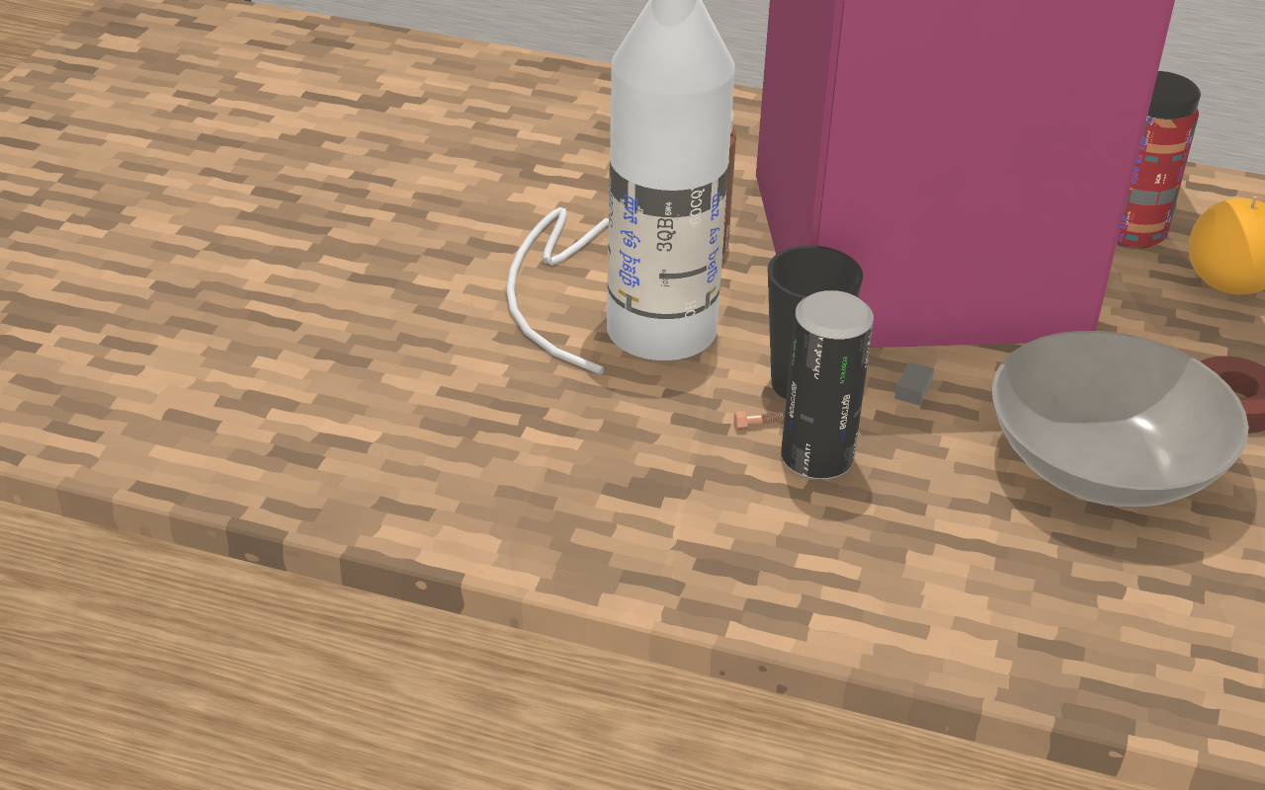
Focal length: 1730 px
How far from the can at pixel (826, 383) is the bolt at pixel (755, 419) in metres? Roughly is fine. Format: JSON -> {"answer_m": 0.1}
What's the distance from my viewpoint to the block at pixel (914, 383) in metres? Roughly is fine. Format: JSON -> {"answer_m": 1.3}
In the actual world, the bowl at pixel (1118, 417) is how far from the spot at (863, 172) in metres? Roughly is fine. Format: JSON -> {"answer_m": 0.3}
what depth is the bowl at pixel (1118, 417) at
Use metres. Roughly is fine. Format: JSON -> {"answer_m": 1.3}
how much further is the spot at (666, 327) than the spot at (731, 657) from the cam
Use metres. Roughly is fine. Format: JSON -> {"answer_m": 0.2}
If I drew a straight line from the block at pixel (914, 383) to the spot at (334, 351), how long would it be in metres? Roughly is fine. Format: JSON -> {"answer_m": 0.4}
